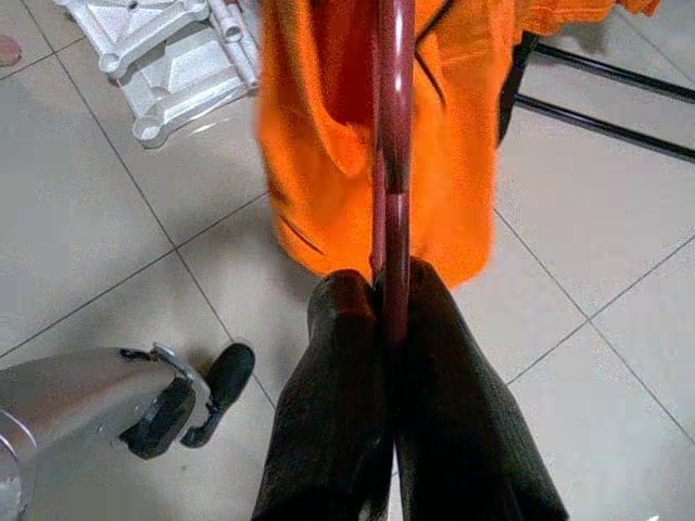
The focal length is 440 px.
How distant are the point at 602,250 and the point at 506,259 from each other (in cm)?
17.3

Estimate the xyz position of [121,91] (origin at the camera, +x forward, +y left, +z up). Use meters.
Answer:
(0.921, 0.467, 0.349)

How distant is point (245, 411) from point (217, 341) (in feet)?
0.436

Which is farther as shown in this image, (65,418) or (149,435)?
(149,435)

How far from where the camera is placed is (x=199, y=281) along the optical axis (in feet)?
2.667

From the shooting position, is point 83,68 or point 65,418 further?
point 83,68

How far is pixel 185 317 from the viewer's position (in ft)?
2.616

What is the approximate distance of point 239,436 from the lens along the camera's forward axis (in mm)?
737

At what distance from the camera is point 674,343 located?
729 millimetres

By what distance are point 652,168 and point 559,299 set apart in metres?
0.320

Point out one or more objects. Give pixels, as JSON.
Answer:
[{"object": "red hanger", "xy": [391, 130]}]

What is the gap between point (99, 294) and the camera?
2.647 feet

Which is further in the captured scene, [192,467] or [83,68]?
[83,68]

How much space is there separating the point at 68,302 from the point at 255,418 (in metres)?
0.406

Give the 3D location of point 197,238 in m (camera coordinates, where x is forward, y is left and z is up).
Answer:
(0.834, 0.278, 0.036)

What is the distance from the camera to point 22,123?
0.908 meters

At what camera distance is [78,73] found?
0.935 meters

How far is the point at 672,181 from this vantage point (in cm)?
80.5
